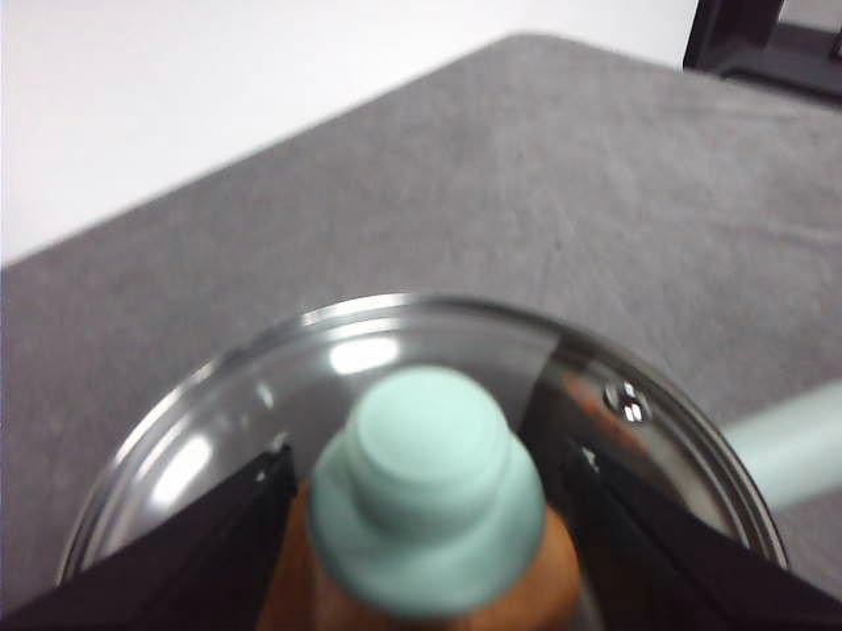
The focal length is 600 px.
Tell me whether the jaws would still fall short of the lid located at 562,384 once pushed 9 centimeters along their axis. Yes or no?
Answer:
no
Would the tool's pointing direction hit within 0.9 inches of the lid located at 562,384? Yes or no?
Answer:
no
